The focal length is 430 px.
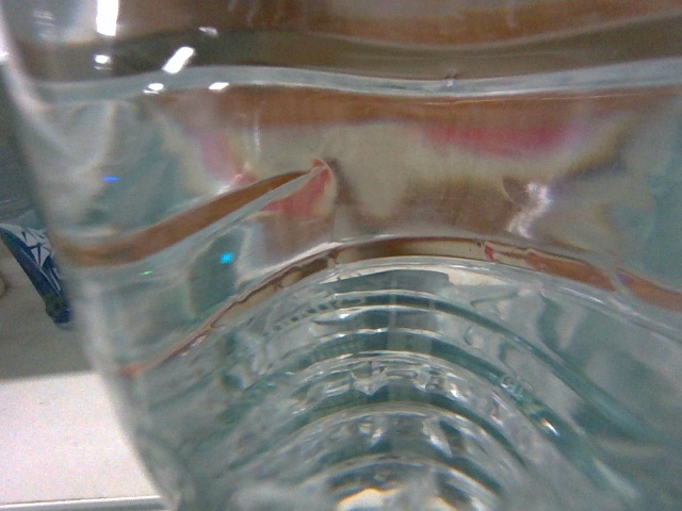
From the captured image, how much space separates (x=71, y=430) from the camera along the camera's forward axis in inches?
13.94

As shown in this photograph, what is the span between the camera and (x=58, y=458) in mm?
333

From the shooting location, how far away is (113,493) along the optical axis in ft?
1.01
